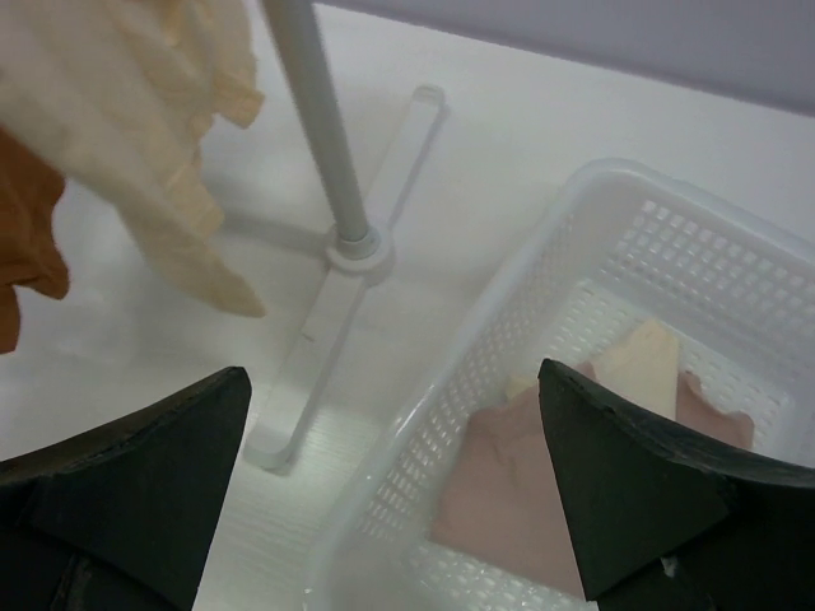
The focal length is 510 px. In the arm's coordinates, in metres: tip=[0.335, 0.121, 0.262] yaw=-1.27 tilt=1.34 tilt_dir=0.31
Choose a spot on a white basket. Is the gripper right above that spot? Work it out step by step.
White basket: at (632, 245)
Where the gripper would land: (411, 468)
Error right in the image ≈ 0.167 m
Error up in the image ≈ 0.160 m
Image right, in the arm's axes = (cos(yaw), sin(yaw)) = (cos(-1.27), sin(-1.27)) = (0.296, -0.955)
Image up, in the arm's axes = (-sin(yaw), cos(yaw)) = (0.955, 0.296)
Move = error right × image right + error up × image up = 0.167 × (0.296, -0.955) + 0.160 × (0.955, 0.296) = (0.202, -0.112) m
Goal = tip + move = (0.335, 0.121) + (0.202, -0.112) = (0.537, 0.009) m
Distance to move = √(0.202² + (-0.112)²) = 0.231 m
Lined up (within 0.02 m)? 0.231 ≥ 0.02, so no
